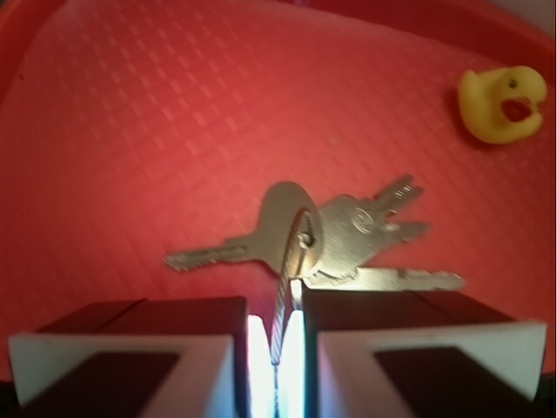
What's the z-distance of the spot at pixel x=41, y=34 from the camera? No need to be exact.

11 centimeters or so.

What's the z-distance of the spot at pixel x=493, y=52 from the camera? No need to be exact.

12 centimeters or so.

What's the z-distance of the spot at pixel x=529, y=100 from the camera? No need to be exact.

9 centimeters or so.

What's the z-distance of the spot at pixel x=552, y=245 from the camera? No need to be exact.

10 centimeters or so.

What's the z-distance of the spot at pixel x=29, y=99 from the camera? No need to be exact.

10 centimeters or so.

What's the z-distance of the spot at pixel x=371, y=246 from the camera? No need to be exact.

10 centimeters or so.

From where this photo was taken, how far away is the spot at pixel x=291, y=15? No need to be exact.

Around 12 centimeters.

